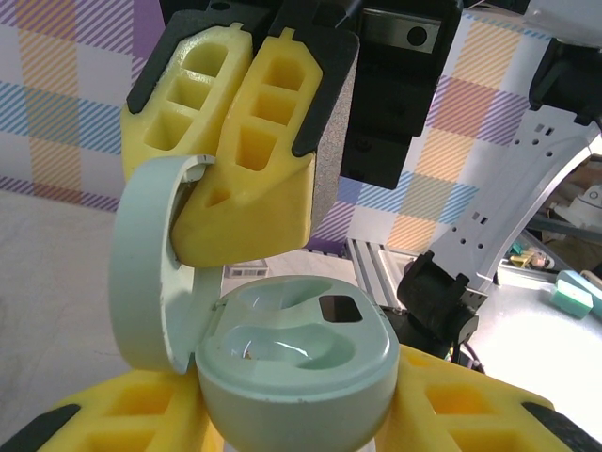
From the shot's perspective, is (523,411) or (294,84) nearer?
(523,411)

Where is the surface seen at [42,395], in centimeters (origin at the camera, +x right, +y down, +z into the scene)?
(-23.3, 15.4, 33.6)

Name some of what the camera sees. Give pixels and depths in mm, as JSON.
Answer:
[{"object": "pale green charging case", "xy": [296, 348], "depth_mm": 77}]

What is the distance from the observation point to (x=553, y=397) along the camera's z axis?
491 millimetres

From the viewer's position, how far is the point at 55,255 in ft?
1.667

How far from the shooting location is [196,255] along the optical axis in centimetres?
8.4

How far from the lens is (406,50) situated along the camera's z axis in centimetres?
12.2

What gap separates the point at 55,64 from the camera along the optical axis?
60.4 cm

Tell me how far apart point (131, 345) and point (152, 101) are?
0.062 meters

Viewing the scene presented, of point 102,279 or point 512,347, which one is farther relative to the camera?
point 512,347

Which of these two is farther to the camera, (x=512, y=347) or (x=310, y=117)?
(x=512, y=347)

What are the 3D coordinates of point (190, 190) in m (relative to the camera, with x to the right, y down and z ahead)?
(-0.024, -0.008, 0.085)

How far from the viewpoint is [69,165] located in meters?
0.682

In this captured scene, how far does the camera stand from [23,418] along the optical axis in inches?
12.41

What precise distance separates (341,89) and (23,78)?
0.733m

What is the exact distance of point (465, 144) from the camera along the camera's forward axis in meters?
0.680

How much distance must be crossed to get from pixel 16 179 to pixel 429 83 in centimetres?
80.7

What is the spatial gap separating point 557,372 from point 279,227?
0.630 metres
